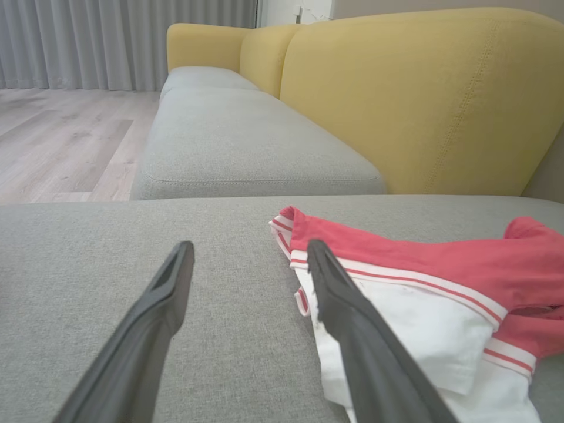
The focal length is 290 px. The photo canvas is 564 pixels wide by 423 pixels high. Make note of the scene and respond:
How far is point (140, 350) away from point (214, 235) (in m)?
0.256

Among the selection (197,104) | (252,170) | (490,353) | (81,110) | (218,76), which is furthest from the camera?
(81,110)

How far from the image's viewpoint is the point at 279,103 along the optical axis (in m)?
1.233

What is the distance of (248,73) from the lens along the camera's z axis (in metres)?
2.244

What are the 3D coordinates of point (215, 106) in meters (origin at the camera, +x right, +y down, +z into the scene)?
(-0.228, -0.361, 0.976)

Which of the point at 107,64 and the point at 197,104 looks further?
the point at 107,64

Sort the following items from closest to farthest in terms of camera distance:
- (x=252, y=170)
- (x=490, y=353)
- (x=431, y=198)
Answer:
1. (x=490, y=353)
2. (x=431, y=198)
3. (x=252, y=170)

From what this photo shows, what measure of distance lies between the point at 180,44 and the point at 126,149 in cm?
142.7

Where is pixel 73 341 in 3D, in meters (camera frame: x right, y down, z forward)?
(-0.146, 0.091, 0.180)

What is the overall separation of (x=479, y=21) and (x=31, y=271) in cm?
80.8

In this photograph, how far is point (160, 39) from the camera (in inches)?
124.41

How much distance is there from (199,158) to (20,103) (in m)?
2.857

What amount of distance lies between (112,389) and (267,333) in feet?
0.560

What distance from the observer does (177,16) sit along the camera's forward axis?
3115 mm

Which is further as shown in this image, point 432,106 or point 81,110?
point 81,110

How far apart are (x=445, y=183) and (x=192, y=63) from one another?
8.434 ft

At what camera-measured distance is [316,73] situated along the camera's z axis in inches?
44.96

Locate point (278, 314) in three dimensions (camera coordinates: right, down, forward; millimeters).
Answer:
(-3, 82, 227)

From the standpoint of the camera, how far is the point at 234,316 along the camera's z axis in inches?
8.60

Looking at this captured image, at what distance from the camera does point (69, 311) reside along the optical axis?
0.657ft

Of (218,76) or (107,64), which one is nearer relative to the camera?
(218,76)

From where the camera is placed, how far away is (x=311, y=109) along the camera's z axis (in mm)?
1184

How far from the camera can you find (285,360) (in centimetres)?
19.5
